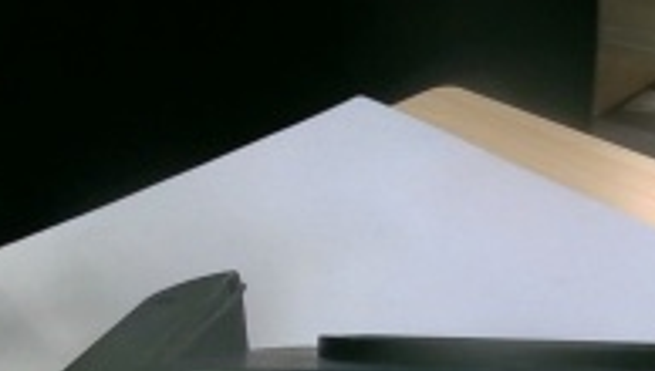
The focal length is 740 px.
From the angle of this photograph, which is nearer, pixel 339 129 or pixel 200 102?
pixel 339 129

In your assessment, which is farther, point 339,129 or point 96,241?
point 339,129

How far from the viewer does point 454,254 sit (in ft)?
1.562

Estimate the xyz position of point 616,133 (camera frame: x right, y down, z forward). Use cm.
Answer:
(81.7, -15.5, 200.1)

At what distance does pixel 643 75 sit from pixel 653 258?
1.904 metres

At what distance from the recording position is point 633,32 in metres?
1.704

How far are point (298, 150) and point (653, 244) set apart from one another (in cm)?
33.5

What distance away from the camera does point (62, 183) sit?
105.7 cm

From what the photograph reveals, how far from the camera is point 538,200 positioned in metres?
0.507

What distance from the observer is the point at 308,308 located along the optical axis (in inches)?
18.29

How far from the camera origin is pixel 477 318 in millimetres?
415

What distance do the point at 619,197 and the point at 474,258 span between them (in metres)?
0.145

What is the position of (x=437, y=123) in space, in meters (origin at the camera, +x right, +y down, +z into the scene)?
(0.107, -0.060, 0.712)

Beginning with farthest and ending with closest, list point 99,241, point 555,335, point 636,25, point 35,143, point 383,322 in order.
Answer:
1. point 636,25
2. point 35,143
3. point 99,241
4. point 383,322
5. point 555,335

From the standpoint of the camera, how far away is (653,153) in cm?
185.9

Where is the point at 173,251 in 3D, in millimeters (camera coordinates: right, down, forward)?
(-109, 50, 569)

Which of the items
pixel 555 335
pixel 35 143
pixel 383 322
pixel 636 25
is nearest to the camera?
pixel 555 335

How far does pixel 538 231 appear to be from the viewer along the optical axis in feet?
1.565

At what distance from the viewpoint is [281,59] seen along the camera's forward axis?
1.202m

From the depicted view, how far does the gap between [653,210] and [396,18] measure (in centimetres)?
83.7

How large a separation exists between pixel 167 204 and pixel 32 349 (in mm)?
173

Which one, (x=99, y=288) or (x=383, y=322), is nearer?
(x=383, y=322)

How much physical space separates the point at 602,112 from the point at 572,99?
26.27 inches
